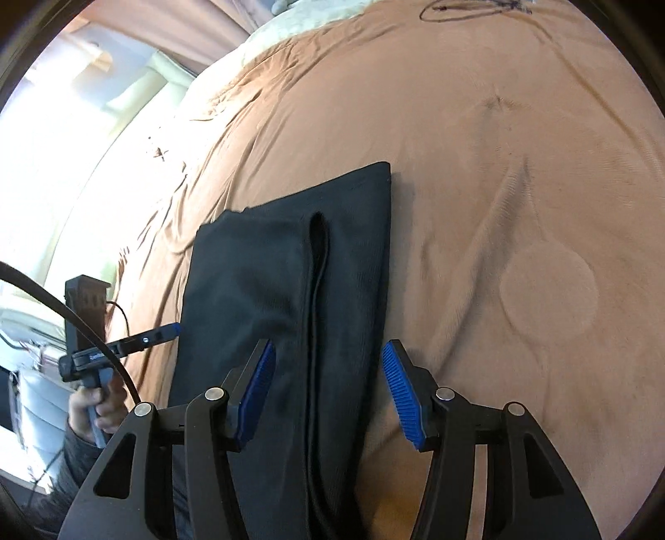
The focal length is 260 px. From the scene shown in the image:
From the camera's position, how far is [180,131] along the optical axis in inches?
28.53

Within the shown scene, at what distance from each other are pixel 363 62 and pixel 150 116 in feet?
3.980

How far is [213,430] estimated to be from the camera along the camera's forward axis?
0.057 m

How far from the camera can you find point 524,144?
95mm

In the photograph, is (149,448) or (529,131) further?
(529,131)

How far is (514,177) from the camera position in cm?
9.8

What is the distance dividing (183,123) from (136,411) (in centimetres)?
104.3

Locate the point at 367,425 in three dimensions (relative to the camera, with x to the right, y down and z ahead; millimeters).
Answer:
(19, 75, 121)

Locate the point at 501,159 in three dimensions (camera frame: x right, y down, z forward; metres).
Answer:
(0.090, -0.064, 0.104)

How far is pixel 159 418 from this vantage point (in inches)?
2.48

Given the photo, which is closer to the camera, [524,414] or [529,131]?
[524,414]

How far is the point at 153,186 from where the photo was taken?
0.675 meters

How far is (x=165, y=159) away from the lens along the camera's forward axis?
0.713m

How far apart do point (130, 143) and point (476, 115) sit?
1.295 m

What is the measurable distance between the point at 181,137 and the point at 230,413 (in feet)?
3.254

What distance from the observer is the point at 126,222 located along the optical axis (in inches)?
30.78

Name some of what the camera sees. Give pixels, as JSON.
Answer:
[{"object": "bedspread", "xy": [498, 166]}]

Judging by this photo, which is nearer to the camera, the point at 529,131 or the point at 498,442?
the point at 498,442
